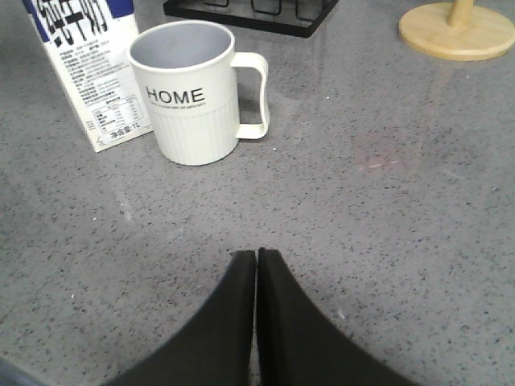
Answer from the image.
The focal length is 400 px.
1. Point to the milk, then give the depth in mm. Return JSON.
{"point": [88, 71], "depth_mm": 331}
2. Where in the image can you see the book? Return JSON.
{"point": null}
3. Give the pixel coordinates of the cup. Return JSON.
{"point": [189, 91]}
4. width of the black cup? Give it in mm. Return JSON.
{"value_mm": null}
